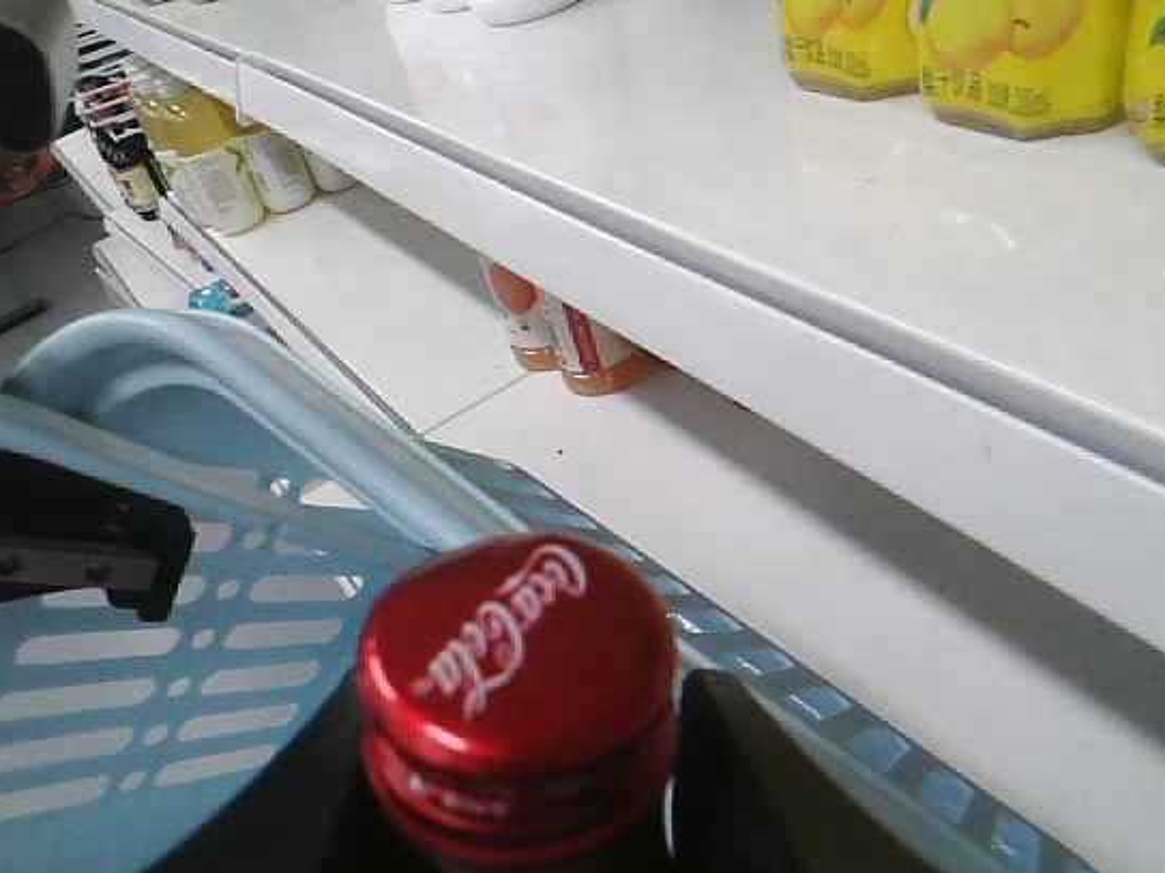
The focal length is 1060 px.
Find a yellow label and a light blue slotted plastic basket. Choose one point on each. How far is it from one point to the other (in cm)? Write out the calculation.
Yellow label: pixel (1024, 69), depth ≈ 27.4 cm
Light blue slotted plastic basket: pixel (52, 738), depth ≈ 29.2 cm
Difference in the image plane ≈ 31.1 cm
Depth difference = 29.2 - 27.4 = 1.8 cm
Distance = sqrt(difference in the image plane^2 + depth difference^2) = sqrt(31.1^2 + 1.8^2) = 31.2 cm
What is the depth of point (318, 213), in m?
1.135
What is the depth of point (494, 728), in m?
0.083
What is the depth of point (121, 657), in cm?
29.6
